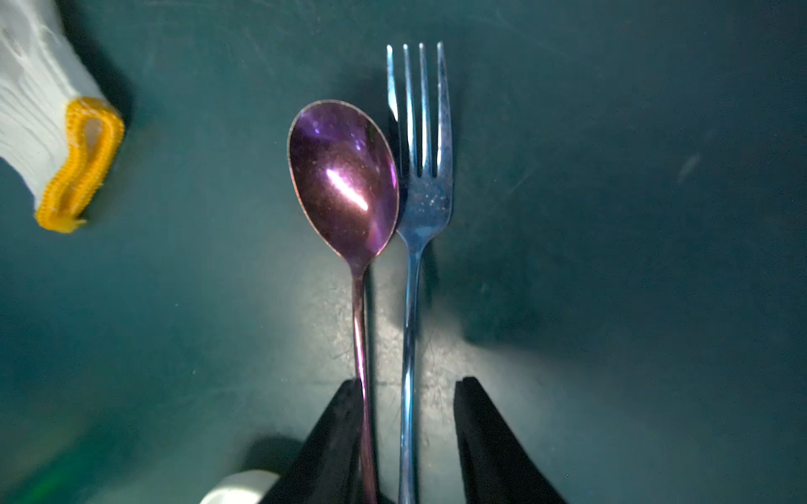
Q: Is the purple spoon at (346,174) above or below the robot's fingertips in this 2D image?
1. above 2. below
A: 1. above
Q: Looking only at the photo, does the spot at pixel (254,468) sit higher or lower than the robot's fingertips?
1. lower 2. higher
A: 1. lower
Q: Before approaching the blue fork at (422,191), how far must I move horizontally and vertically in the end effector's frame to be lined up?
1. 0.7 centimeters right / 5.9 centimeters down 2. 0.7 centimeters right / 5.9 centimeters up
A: 2. 0.7 centimeters right / 5.9 centimeters up
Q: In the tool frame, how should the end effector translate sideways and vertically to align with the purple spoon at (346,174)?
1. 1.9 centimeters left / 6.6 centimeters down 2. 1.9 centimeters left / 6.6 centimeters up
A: 2. 1.9 centimeters left / 6.6 centimeters up
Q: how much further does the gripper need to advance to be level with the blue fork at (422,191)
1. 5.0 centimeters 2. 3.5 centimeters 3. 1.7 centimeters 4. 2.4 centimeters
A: 2. 3.5 centimeters
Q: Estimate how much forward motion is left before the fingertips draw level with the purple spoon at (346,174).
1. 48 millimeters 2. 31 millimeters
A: 2. 31 millimeters
